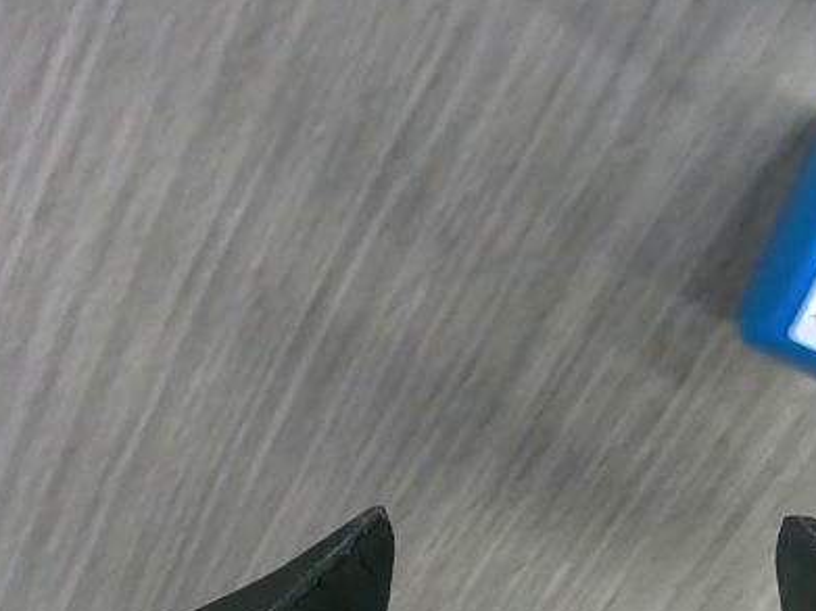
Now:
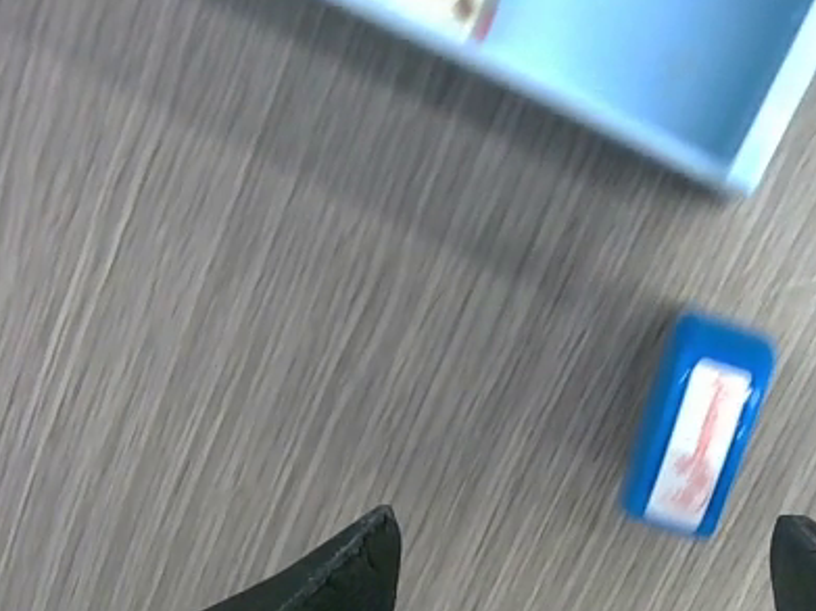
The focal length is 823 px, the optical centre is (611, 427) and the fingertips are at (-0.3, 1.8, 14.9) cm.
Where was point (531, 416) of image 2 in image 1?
[622, 237]
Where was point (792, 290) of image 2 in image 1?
out of view
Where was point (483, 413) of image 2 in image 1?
[565, 227]
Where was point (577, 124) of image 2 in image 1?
out of view
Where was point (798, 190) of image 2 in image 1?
out of view
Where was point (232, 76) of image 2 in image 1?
out of view
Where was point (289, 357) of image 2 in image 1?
[332, 134]
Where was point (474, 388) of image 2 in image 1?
[558, 194]
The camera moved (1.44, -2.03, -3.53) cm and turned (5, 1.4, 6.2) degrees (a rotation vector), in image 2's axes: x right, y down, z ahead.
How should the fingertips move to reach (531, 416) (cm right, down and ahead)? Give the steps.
Match in image 1: (622, 237)
Lens distortion: small
Without the rotation = (622, 237) rotated by (-5, -1.4, -6.2) degrees = (585, 312)
Shift in y = 312 - 416 = -104 px
Pixels from centre = 312 - 427 = -115 px
Depth = (focal length * move down - pixels from centre * move ahead) / shift = (823 * (-2.03) - (-115) * (-3.53)) / (-104) = (-1670.69 - 405.95) / (-104) = -2076.64 / (-104) = 20.0 cm
Right of the camera = (x - centre x) * depth / focal length = (531 - 611) * 20.0 / 823 = -1.9 cm
Down from the camera = (y - centre y) * depth / focal length = (416 - 427) * 20.0 / 823 = -0.3 cm
From the fingertips = (right, down, depth) - fingertips = (-1.9, -0.3, 20.0) - (-0.3, 1.8, 14.9) = (-1.6, -2.1, 5.1) cm
Would closing now pinch that exact spot? no
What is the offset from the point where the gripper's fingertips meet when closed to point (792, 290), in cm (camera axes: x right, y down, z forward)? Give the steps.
Match in image 1: out of view, so can't triangulate
Depth ~ 18.8 cm
Right of the camera = (x - centre x) * depth / focal length = (792 - 611) * 18.8 / 823 = 4.1 cm
Down from the camera = (y - centre y) * depth / focal length = (290 - 427) * 18.8 / 823 = -3.1 cm
From the fingertips = (right, down, depth) - fingertips = (4.1, -3.1, 18.8) - (-0.3, 1.8, 14.9) = (4.4, -4.9, 3.9) cm
Would closing now pinch that exact spot? no
